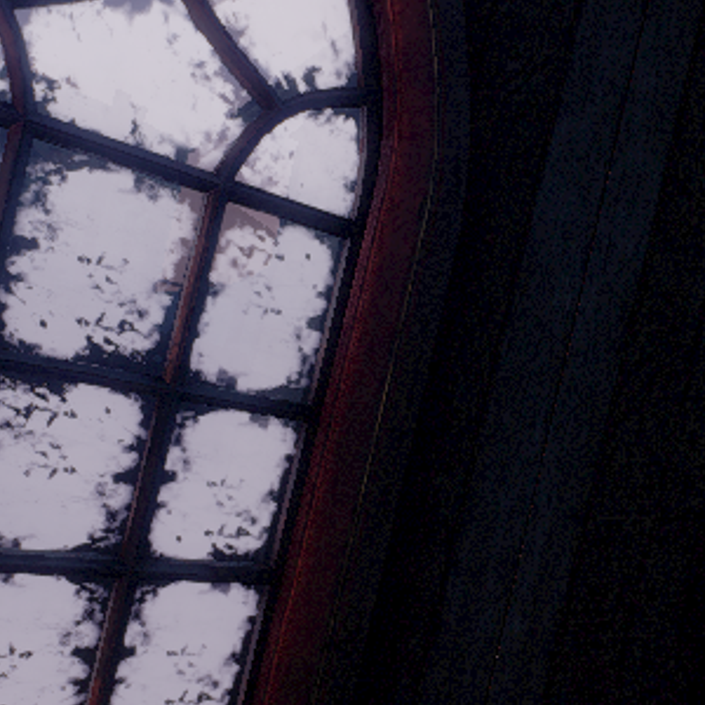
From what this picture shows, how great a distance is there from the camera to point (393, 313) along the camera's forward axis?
4.89 ft

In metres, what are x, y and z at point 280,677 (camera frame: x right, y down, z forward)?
(-0.13, 0.63, 1.49)

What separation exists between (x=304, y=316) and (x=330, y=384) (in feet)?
16.8

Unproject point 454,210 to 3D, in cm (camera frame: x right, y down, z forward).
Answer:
(21, -28, 151)

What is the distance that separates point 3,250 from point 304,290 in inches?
215

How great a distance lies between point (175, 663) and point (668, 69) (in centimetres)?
592

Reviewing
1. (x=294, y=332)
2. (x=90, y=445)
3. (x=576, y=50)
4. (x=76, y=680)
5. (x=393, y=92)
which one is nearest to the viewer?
(x=393, y=92)

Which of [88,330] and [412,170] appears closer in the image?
[412,170]

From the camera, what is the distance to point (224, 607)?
286 inches

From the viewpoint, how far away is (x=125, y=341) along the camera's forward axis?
31.8 ft

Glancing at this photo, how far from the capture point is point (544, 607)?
5.86 ft

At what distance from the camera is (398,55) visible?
4.85 feet

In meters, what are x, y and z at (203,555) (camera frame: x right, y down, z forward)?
(-1.73, 2.49, 9.61)

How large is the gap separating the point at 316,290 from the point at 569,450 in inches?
191

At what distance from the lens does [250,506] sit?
6848 mm

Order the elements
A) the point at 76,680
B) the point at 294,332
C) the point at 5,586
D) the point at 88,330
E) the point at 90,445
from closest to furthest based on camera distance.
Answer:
the point at 76,680
the point at 294,332
the point at 5,586
the point at 88,330
the point at 90,445

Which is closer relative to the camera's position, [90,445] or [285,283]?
[285,283]

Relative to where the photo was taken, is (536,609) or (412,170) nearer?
(412,170)

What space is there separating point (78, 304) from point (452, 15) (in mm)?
10368

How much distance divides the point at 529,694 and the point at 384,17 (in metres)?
1.57

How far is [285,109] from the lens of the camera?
1.46 meters

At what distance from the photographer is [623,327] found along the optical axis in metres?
1.81

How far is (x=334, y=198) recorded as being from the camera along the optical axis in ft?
21.5
